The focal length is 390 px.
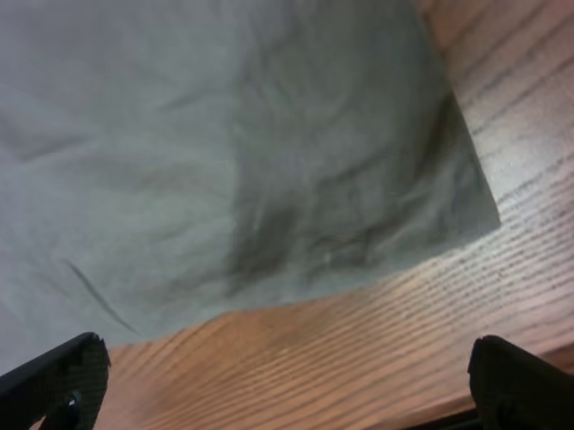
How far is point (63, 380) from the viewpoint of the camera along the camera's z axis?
0.077 meters

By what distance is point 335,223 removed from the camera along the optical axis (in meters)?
0.153

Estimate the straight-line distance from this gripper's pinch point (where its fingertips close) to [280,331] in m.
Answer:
0.112

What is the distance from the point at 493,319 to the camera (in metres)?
0.170

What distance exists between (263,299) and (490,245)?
9.6 centimetres

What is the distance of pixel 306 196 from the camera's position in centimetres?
15.1

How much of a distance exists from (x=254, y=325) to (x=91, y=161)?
4.43 inches

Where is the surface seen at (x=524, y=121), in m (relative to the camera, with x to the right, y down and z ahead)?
(0.078, -0.031, 0.126)

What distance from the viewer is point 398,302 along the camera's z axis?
0.579ft

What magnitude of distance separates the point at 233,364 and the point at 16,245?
137 millimetres

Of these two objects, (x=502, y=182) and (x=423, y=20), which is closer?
(x=423, y=20)

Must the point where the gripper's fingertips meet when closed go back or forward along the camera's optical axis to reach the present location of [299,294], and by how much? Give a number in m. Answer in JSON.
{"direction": "forward", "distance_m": 0.071}

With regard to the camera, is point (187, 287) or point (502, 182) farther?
point (187, 287)

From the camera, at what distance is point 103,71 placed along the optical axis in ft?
0.484

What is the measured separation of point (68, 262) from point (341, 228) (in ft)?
0.475

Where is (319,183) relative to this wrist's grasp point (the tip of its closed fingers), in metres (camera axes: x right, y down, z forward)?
(0.012, -0.046, 0.053)

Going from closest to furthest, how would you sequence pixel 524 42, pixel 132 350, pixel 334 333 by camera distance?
pixel 524 42
pixel 334 333
pixel 132 350

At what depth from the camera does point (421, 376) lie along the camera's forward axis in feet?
0.648

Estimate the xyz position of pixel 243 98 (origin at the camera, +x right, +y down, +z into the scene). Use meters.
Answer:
(-0.016, -0.042, 0.139)

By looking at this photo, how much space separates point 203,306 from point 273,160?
0.268 ft

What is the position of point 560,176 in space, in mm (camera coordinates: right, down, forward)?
(95, -13, 133)

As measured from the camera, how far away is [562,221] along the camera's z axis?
5.53 inches

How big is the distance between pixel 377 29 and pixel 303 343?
0.500ft

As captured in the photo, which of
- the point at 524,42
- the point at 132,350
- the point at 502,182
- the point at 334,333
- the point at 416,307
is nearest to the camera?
the point at 524,42

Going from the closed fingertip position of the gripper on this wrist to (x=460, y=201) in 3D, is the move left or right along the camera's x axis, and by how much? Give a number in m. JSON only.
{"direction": "right", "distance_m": 0.062}

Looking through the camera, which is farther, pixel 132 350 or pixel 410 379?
pixel 132 350

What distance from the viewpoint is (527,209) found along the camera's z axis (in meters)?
0.142
